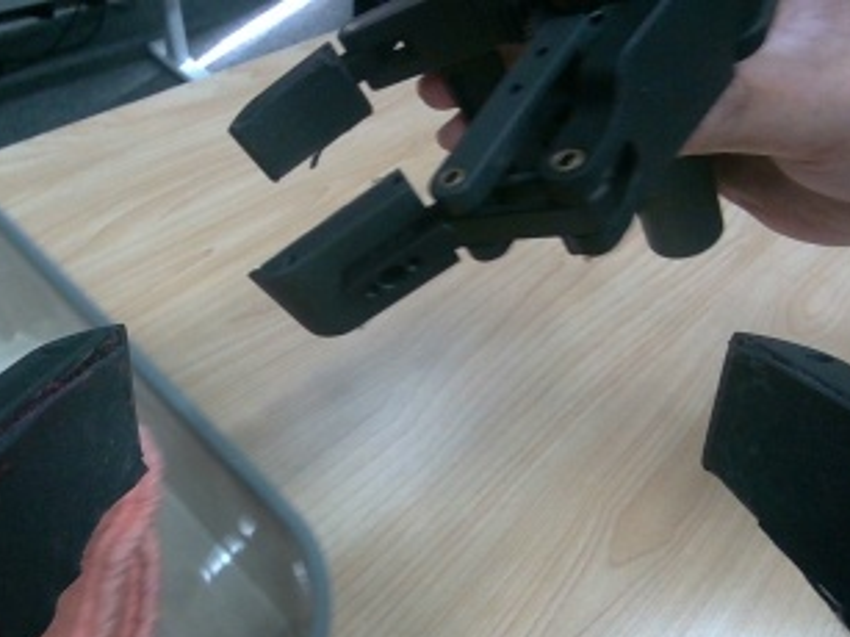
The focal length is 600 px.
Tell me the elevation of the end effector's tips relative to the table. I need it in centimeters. roughly 17.0 cm
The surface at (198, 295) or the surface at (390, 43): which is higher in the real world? the surface at (390, 43)
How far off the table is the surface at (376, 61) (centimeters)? roughly 17.4 cm
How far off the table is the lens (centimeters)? roughly 25.9 cm
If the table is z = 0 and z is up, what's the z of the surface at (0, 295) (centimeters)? roughly 3.4 cm
